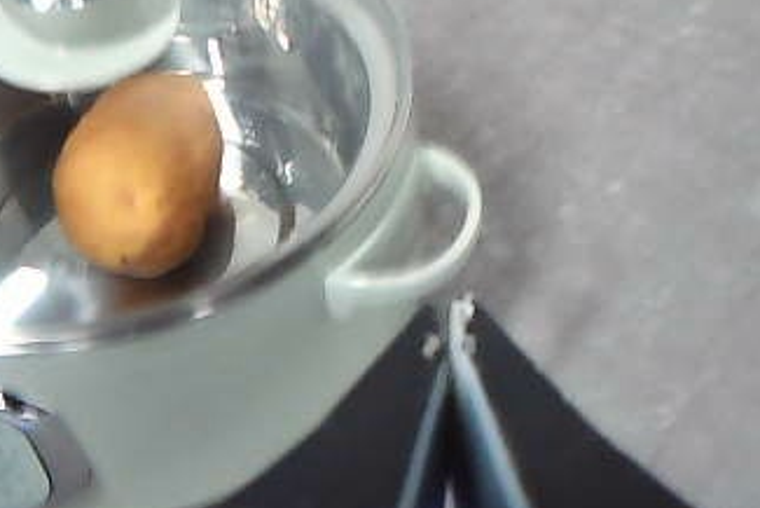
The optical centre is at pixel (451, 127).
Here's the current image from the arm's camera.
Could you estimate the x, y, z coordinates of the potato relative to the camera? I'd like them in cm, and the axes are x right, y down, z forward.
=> (-12.3, 1.3, 41.6)
